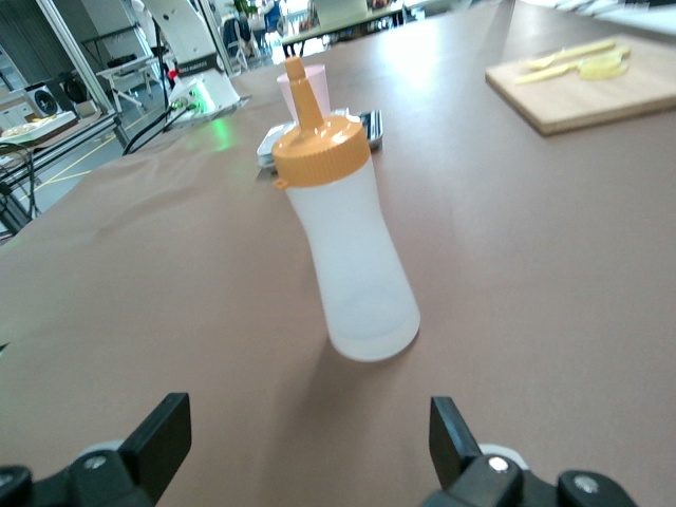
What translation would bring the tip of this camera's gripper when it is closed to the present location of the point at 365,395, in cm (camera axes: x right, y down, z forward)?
(2.7, 3.2, 10.3)

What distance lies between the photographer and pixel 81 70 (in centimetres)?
178.9

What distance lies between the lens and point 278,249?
0.450 m

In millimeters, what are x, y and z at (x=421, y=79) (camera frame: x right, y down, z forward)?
(178, -385, 892)

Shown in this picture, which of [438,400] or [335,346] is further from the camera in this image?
[335,346]

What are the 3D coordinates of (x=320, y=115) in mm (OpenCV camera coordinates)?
(-11, -75, 220)

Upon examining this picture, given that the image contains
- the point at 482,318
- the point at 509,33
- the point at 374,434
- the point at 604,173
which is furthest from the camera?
the point at 509,33

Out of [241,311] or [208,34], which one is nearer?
[241,311]

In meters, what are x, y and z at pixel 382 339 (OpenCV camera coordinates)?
(0.029, 0.057, 0.277)

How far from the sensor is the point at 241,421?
0.275 m

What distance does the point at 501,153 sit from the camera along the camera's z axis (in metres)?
0.504

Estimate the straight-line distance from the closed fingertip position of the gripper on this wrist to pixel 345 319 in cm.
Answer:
11.1

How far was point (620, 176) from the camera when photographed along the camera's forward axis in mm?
396

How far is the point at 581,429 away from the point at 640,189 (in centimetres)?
26.4

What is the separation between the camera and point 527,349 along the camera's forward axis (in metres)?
0.264

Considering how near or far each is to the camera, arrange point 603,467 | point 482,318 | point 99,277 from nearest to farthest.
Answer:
point 603,467
point 482,318
point 99,277

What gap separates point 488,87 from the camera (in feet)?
2.414

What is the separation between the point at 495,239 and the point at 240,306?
9.54 inches

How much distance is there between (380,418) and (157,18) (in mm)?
1144

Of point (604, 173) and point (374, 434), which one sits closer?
point (374, 434)

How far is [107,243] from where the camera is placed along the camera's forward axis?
590 mm

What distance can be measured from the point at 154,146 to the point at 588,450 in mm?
1097

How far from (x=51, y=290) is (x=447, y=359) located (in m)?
0.499

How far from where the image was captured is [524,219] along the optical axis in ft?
1.246

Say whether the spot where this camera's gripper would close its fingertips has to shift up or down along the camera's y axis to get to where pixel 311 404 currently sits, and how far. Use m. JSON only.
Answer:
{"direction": "down", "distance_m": 0.040}

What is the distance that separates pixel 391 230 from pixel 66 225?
603 mm

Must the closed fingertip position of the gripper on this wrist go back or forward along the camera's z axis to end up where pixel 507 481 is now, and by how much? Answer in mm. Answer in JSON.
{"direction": "back", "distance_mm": 66}
